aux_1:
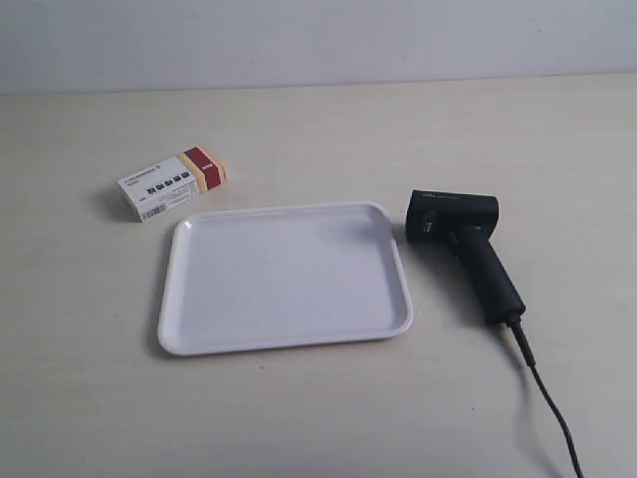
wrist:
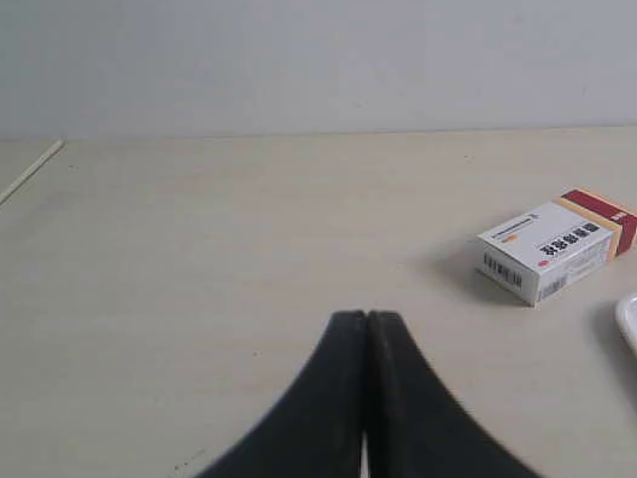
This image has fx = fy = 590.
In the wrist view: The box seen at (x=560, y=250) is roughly six centimetres across.
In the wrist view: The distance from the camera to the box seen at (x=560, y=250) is forty-two centimetres.
